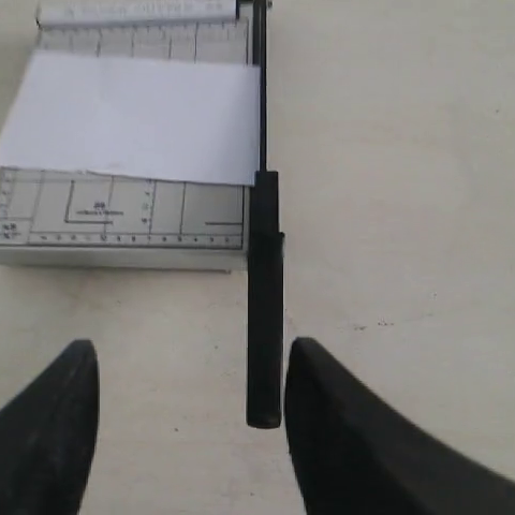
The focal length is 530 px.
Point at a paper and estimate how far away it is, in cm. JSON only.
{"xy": [168, 120], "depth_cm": 37.9}
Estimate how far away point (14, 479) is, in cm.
6.7
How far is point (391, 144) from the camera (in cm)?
39.7
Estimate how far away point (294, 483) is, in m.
0.305
